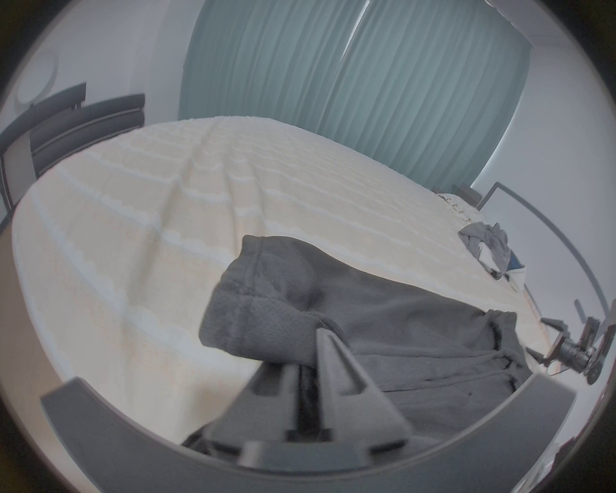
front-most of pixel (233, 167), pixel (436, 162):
pixel (233, 167)
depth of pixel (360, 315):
136 mm
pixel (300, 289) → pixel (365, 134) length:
1608 mm
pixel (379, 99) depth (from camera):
1035 mm
